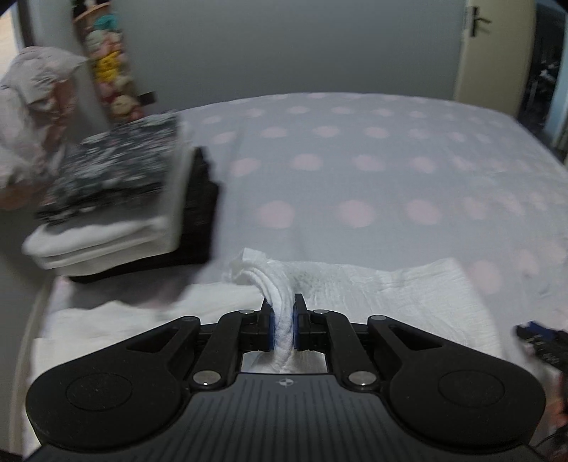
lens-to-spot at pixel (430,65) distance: 1.28 metres.
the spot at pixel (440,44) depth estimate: 1.16 metres.
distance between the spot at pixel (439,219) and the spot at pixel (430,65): 1.54 metres.
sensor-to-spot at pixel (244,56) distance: 1.33 metres.
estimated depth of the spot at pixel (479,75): 1.22 metres.
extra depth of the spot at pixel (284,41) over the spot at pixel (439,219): 0.83 metres.
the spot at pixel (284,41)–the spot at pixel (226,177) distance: 1.27 metres.
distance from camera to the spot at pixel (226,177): 0.56 metres.
